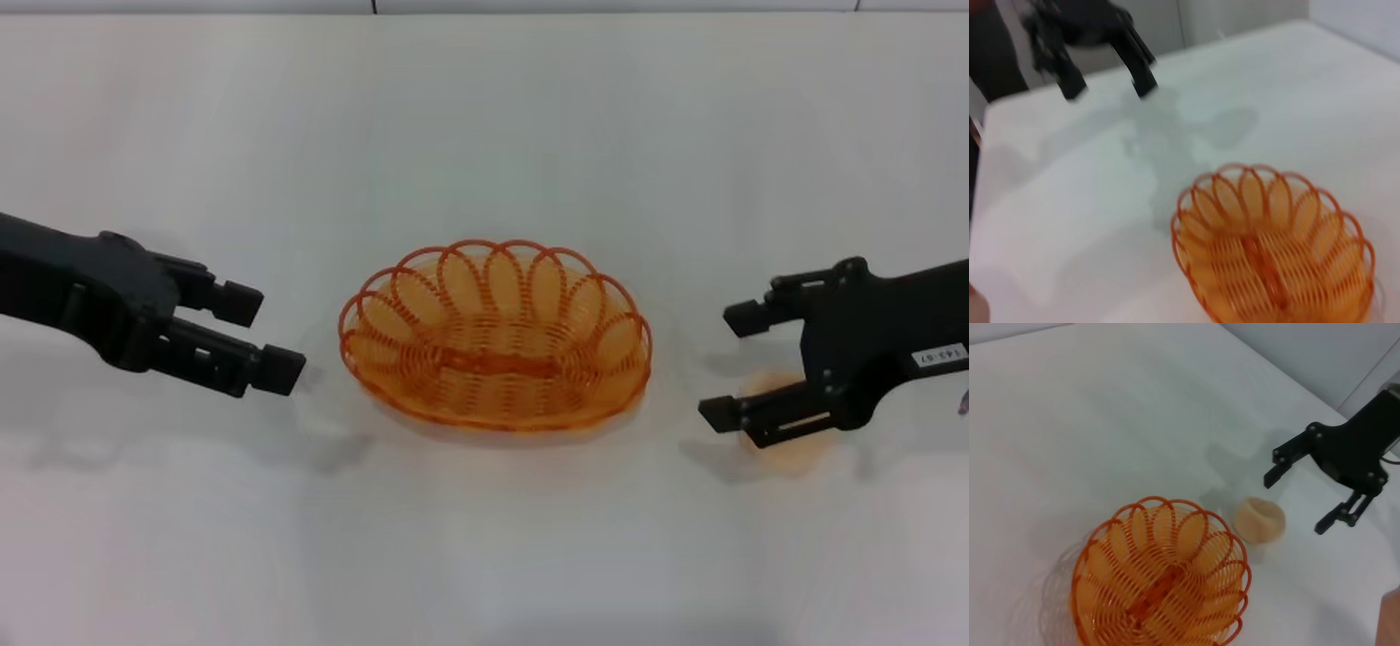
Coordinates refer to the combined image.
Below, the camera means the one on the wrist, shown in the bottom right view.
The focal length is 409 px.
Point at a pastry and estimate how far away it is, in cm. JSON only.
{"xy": [1259, 520], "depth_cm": 43.7}
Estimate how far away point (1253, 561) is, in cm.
45.4
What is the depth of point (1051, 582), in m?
0.33
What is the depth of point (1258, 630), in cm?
39.3
